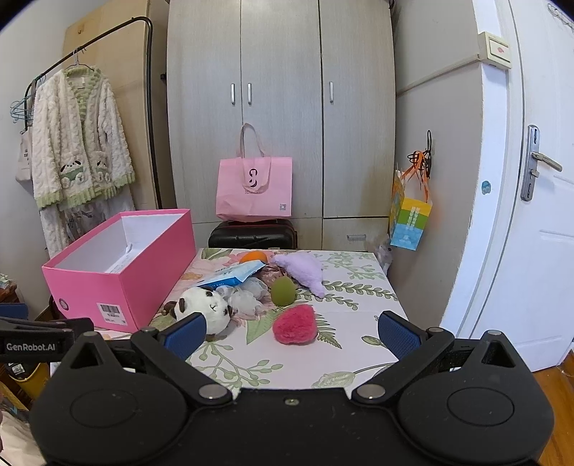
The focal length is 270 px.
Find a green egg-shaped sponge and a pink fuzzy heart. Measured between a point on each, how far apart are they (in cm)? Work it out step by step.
Green egg-shaped sponge: at (283, 292), depth ~ 42.2 cm
Pink fuzzy heart: at (294, 324), depth ~ 33.8 cm
Offset across the image ~ 3.5 cm
Depth offset = 42.2 - 33.8 = 8.4 cm
Total distance = sqrt(offset across the image**2 + depth offset**2) = sqrt(3.5**2 + 8.4**2) = 9.1 cm
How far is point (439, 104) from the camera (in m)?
0.693
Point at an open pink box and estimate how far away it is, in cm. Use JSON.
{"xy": [118, 286], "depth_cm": 30.6}
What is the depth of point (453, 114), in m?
0.613
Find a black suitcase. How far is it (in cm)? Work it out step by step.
Position in the image: (253, 235)
Edges: (210, 234), (297, 234)
Apparent size = 297 - 210 = 87 px
True size ~ 36.0 cm
Distance from the camera = focal length * true size / apparent size = 270 * 36.0 / 87 = 111.7 cm
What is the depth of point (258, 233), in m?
1.063
